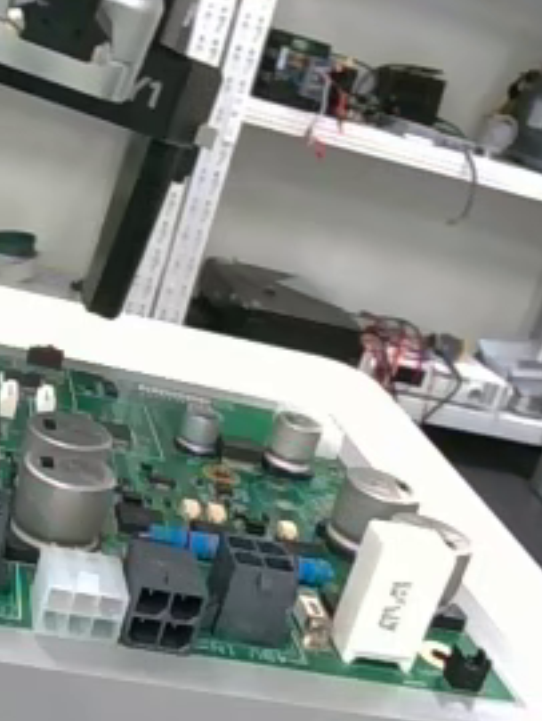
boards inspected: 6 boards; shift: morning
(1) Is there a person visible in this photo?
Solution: No, there is no person visible in the photo.
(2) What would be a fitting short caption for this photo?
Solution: Workshop electronics up close
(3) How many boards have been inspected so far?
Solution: So far, 6 boards have been inspected.
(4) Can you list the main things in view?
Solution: In view are a green circuit board with capacitors and connectors in a white tray, and white shelves holding wires and electronic equipment.
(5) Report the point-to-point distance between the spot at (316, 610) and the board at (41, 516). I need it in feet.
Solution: 0.2 ft
